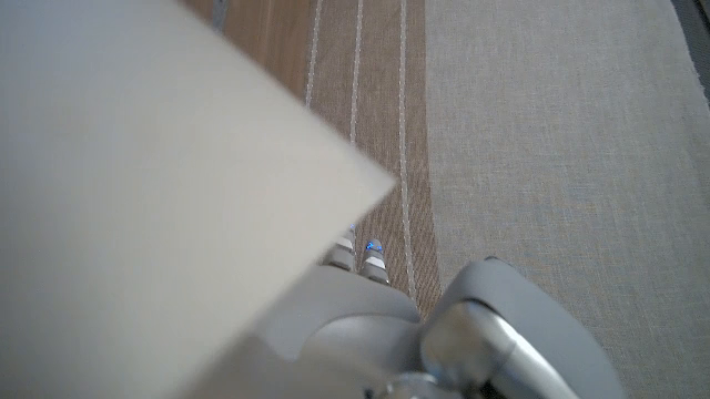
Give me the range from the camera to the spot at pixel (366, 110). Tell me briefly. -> The depth is 55.6 cm.
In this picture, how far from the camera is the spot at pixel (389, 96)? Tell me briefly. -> Somewhere near 55.9 cm.
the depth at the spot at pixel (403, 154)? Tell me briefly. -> Around 52.3 cm.
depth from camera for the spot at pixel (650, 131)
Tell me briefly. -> 48.1 cm, roughly.
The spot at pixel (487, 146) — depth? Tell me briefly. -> The depth is 50.8 cm.
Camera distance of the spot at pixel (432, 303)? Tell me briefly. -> Roughly 44.8 cm from the viewpoint.
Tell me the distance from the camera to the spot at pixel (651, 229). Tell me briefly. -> Close to 44.0 cm.
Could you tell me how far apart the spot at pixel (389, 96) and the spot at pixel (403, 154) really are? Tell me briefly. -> Just about 13.4 cm.
